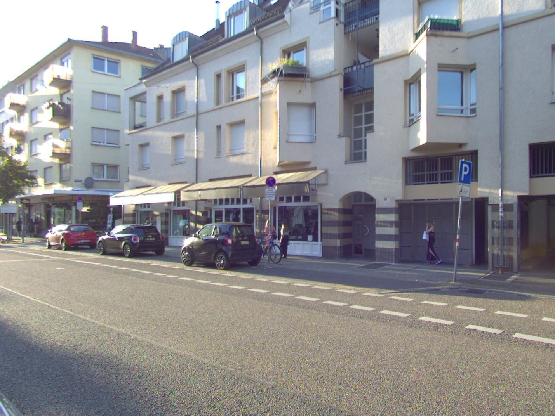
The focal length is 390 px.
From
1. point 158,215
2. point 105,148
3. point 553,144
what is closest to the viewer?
point 553,144

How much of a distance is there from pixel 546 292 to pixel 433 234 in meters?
5.15

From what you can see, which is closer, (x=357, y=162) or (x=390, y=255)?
(x=390, y=255)

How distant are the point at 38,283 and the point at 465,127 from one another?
41.7 feet

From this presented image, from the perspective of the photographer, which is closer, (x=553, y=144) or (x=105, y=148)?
(x=553, y=144)

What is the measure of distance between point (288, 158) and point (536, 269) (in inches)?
390

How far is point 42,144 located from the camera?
3934 cm

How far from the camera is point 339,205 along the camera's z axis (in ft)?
50.9

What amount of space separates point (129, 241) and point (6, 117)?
1587 inches

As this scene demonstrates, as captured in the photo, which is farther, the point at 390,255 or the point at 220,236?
the point at 390,255

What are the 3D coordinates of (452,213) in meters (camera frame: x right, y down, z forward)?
(6.43, 0.19, 13.72)

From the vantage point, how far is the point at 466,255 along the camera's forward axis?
43.8 feet

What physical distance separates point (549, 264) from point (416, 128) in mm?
6647

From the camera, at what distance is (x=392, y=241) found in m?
13.8

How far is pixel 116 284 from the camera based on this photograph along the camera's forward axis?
9801mm

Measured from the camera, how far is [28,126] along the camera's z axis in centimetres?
4217

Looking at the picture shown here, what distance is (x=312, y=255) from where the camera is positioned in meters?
16.6

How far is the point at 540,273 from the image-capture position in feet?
35.3

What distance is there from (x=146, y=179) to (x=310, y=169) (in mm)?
13397

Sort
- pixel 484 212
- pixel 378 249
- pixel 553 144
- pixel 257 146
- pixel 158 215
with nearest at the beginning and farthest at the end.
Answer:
1. pixel 553 144
2. pixel 484 212
3. pixel 378 249
4. pixel 257 146
5. pixel 158 215

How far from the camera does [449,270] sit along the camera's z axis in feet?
39.4

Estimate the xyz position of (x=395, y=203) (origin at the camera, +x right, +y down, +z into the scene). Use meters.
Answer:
(4.29, -0.16, 13.81)

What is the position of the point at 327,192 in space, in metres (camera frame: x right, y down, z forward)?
(2.09, -0.61, 15.84)
